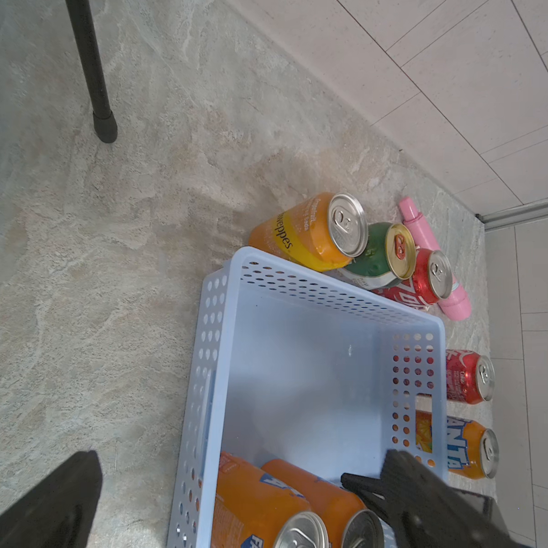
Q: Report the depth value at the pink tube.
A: 0.537 metres
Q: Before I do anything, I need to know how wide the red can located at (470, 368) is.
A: 0.063 metres
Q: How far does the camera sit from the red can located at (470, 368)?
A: 0.376 metres
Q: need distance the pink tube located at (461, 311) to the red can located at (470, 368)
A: 0.198 metres
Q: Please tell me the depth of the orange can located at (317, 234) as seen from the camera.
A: 0.254 metres
